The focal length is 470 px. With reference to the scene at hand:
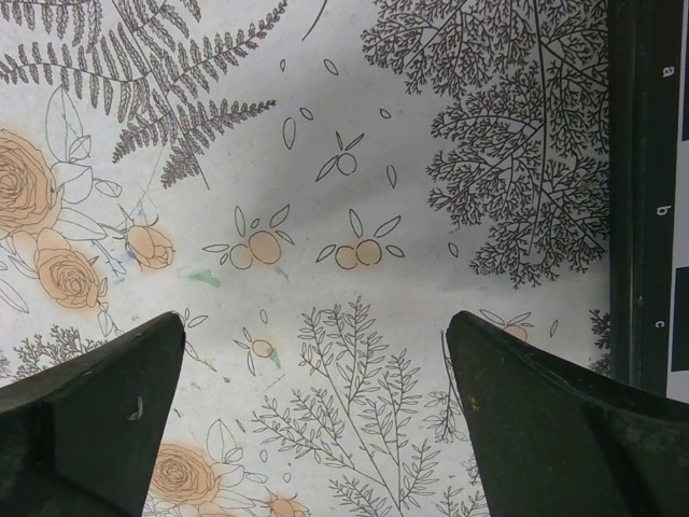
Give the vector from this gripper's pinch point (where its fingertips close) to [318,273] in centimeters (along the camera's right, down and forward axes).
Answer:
(0.0, -1.5, 1.8)

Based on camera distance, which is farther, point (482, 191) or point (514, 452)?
point (482, 191)

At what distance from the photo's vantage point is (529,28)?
0.133 metres

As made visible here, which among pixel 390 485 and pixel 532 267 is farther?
pixel 390 485

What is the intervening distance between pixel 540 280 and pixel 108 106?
6.17 inches

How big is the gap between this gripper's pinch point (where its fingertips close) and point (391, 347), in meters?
0.041

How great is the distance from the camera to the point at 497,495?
0.112 meters

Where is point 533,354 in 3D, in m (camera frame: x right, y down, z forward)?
(0.042, 0.021, 0.105)

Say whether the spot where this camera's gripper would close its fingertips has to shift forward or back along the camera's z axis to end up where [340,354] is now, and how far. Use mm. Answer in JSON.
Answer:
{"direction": "forward", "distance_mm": 31}

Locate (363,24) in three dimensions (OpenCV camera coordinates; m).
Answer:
(0.005, -0.068, 0.135)

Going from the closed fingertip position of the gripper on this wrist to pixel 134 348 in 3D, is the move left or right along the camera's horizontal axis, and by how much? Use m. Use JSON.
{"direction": "left", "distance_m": 0.040}

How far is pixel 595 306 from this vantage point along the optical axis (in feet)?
0.536

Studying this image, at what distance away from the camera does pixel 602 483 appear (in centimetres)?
7.1

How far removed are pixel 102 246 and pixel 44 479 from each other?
4.54 inches

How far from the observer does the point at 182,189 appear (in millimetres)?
159

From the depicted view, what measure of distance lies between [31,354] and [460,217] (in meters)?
0.187

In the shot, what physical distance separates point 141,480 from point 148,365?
0.093ft

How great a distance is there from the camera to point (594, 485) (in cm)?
7.3

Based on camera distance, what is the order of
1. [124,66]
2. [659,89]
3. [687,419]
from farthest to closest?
[124,66]
[659,89]
[687,419]

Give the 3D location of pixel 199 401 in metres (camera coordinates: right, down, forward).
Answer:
(-0.062, 0.061, 0.195)

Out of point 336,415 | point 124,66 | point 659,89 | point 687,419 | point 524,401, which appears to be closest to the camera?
point 687,419

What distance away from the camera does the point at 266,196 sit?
6.21 inches

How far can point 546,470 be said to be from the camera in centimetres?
8.8

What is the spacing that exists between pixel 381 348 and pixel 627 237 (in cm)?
8.8

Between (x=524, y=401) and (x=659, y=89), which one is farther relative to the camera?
(x=659, y=89)

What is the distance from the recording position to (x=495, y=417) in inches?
4.44

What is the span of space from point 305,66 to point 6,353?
178 millimetres
